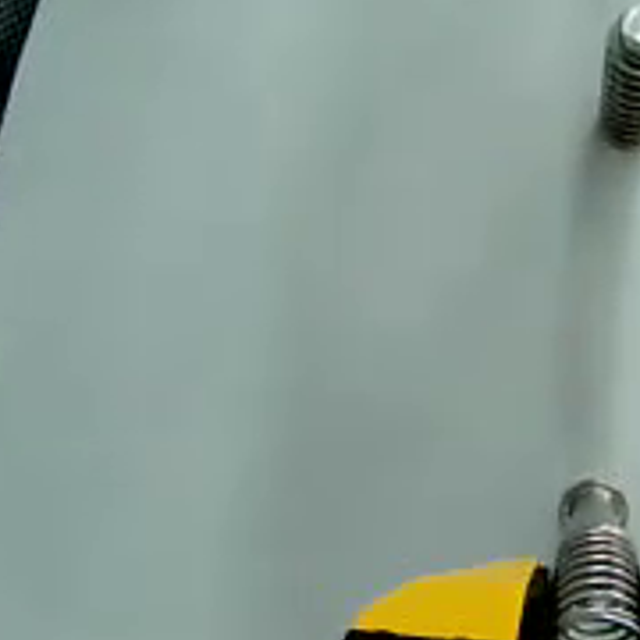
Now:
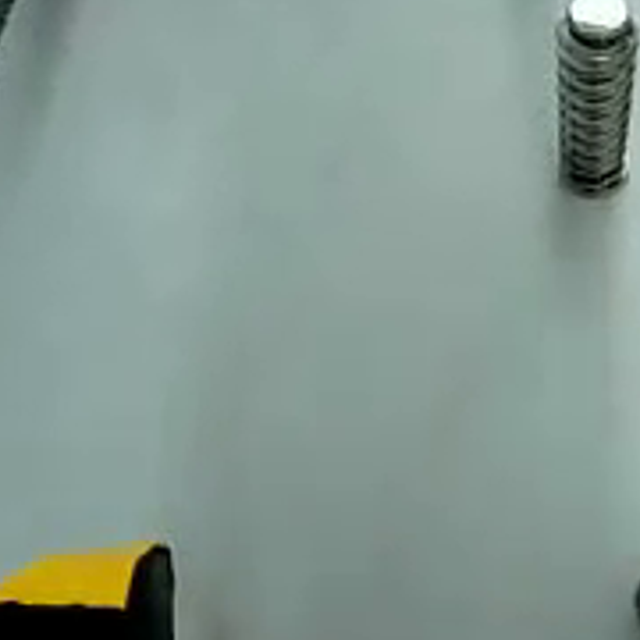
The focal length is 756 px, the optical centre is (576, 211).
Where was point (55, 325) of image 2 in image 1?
[124, 158]
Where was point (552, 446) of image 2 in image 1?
[531, 364]
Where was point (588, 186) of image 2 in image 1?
[624, 142]
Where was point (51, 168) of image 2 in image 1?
[138, 5]
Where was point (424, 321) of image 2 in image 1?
[449, 228]
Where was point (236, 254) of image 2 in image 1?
[296, 126]
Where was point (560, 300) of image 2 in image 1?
[570, 237]
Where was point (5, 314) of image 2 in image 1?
[79, 139]
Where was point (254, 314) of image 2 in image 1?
[303, 187]
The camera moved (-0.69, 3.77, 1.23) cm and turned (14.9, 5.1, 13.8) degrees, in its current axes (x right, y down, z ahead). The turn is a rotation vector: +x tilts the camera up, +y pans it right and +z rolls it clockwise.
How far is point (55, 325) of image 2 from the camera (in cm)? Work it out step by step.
Match in image 1: (124, 158)
Lens distortion: too large to triangulate
Depth by eye ≈ 16.8 cm
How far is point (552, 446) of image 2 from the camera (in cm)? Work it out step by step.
Match in image 1: (531, 364)
Lens distortion: too large to triangulate
Depth by eye ≈ 15.8 cm
